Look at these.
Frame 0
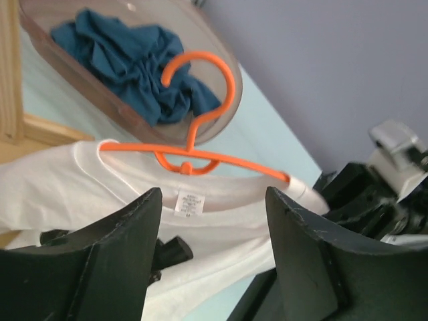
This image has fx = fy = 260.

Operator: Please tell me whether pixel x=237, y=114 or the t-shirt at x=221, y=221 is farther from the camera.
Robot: pixel x=237, y=114
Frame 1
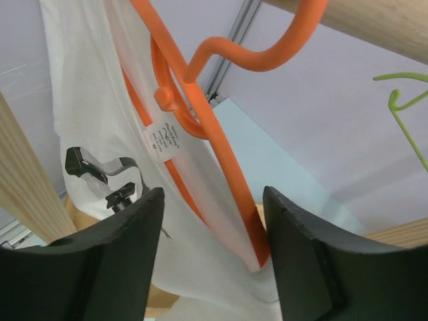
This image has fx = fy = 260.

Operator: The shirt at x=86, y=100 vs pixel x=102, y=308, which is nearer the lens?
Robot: pixel x=102, y=308
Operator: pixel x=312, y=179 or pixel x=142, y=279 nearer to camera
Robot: pixel x=142, y=279
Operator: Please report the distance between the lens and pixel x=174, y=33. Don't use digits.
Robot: eighteen inches
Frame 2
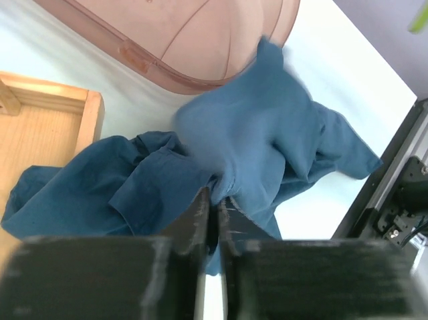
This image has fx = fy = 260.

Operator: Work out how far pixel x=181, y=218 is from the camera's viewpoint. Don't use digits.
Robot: four inches
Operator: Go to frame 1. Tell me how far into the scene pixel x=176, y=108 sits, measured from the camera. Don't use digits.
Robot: five inches
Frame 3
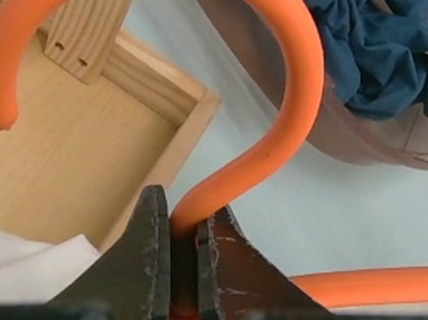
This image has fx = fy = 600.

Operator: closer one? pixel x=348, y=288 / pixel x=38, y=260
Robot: pixel x=348, y=288
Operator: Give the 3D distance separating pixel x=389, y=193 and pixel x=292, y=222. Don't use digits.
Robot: four inches
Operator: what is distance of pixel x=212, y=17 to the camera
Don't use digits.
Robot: twenty-one inches
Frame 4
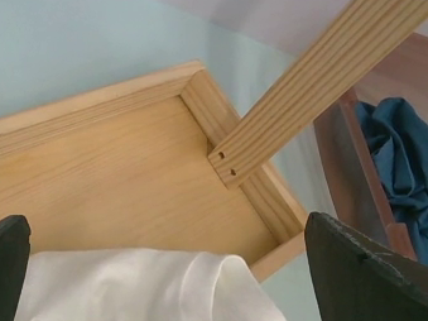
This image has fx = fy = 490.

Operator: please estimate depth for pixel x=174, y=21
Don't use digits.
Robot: twenty-six inches
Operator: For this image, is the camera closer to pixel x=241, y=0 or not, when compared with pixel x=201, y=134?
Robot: no
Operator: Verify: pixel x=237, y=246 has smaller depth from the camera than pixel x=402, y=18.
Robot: no
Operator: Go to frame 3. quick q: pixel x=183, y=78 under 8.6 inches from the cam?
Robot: no
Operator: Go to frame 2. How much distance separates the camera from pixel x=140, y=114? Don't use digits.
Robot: fifteen inches
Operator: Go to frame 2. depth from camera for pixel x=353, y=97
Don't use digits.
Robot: twenty-one inches
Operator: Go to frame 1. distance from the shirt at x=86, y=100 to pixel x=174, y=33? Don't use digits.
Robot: eleven inches
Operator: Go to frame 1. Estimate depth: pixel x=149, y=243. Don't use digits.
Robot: five inches
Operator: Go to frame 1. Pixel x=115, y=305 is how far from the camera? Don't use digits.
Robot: three inches
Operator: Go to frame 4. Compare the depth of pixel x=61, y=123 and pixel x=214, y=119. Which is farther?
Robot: pixel x=214, y=119
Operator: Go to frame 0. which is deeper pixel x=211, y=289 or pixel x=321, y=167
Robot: pixel x=321, y=167
